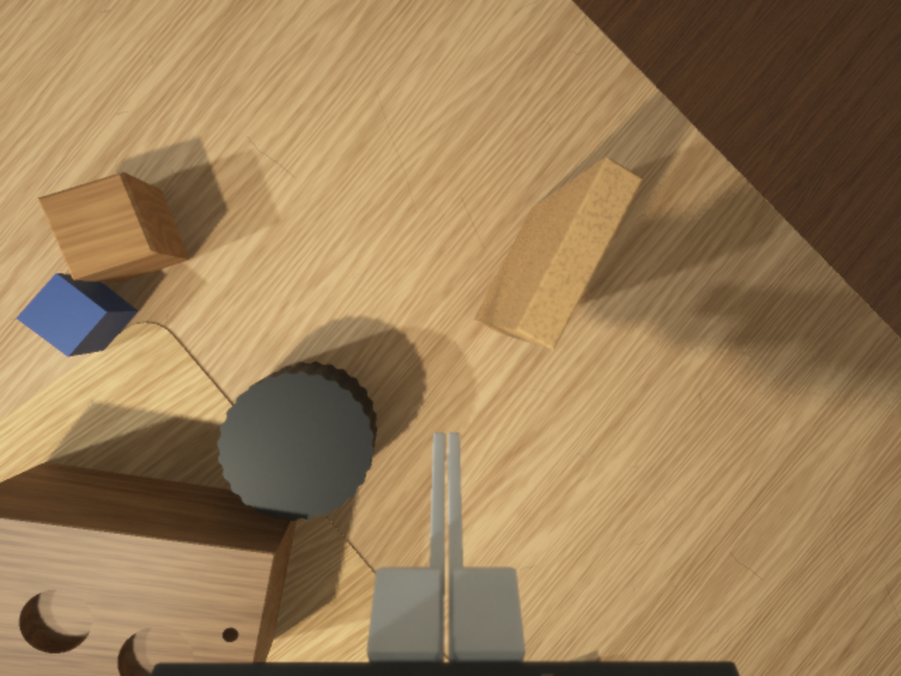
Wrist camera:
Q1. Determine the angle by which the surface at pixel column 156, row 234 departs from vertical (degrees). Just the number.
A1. 1

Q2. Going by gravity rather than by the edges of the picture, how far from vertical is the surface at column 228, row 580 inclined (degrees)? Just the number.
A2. 90

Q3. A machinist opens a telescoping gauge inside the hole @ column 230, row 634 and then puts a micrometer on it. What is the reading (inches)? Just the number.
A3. 0.2

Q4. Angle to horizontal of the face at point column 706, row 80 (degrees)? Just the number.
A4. 0

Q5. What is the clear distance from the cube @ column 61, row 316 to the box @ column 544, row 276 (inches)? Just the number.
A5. 5.7

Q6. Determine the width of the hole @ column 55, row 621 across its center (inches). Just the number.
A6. 0.9

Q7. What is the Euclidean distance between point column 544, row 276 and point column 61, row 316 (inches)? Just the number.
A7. 7.0

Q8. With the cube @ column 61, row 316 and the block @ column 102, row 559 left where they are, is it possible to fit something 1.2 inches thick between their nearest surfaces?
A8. Yep.

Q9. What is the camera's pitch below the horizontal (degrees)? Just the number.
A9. 82

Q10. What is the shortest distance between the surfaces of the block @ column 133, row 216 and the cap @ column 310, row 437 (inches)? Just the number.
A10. 2.3

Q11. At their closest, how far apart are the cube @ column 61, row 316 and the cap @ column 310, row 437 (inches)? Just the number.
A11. 2.3

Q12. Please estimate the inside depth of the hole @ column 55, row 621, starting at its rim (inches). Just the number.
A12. 0.2

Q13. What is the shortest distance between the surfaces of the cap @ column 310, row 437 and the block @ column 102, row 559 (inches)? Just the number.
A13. 0.2

